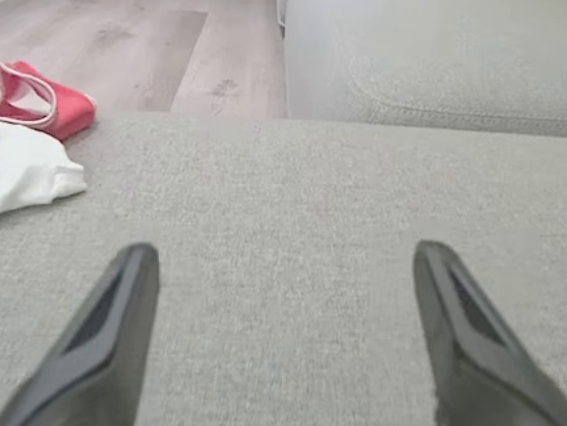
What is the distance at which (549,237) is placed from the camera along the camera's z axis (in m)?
0.32

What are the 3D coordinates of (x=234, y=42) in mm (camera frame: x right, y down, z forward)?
(-157, -543, 2047)

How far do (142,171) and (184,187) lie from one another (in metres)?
0.03

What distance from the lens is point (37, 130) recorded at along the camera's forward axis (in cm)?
36.2

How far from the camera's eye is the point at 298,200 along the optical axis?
0.34 metres

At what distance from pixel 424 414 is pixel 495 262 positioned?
10.4 cm

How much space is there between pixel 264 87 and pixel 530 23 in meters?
0.93

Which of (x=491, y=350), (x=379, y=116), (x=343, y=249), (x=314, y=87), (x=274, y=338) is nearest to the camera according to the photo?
(x=491, y=350)

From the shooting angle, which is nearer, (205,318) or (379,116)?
(205,318)

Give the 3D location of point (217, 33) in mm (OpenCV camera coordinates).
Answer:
(-222, -601, 2148)

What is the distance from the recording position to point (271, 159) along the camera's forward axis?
1.270 ft

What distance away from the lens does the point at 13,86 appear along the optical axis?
376mm

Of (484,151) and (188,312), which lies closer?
(188,312)

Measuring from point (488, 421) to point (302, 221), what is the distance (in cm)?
24.5

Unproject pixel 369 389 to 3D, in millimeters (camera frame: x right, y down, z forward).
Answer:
(30, 63, 226)

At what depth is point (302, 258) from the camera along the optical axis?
0.29 metres

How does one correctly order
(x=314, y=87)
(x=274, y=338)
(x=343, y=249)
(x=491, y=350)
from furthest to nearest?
(x=314, y=87) → (x=343, y=249) → (x=274, y=338) → (x=491, y=350)

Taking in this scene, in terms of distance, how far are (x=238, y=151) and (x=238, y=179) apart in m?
0.04

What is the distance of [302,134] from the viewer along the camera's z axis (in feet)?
1.42

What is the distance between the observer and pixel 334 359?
9.35 inches

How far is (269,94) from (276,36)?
2.036ft

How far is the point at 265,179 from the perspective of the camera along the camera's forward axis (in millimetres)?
361
